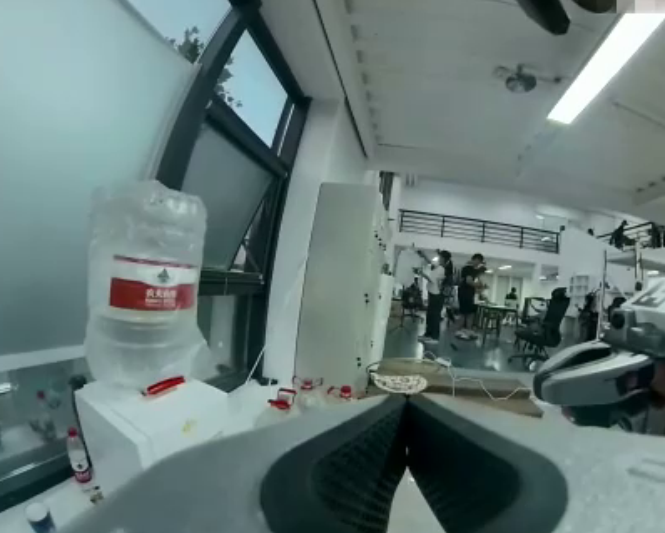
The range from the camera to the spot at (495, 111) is 1.776 m.
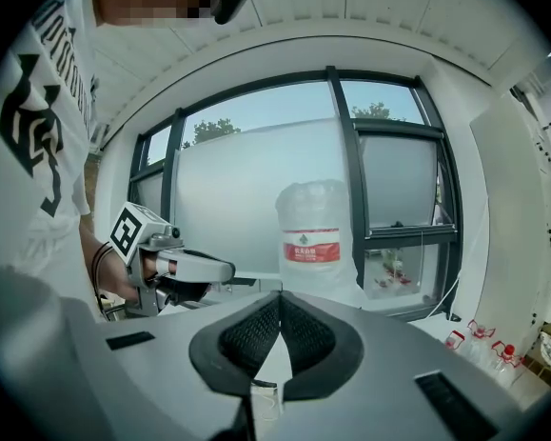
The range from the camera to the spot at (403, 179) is 0.877 m.
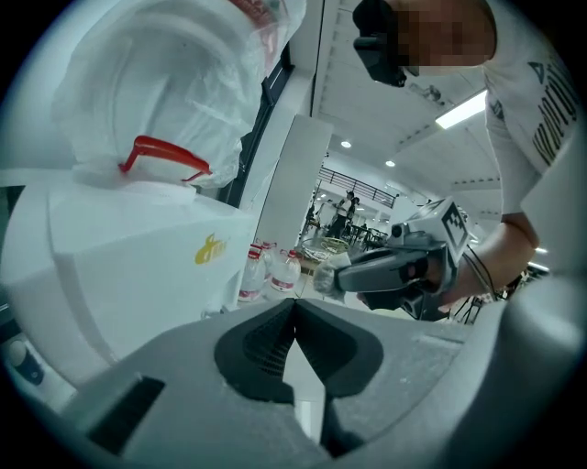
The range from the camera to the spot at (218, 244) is 0.146 m.
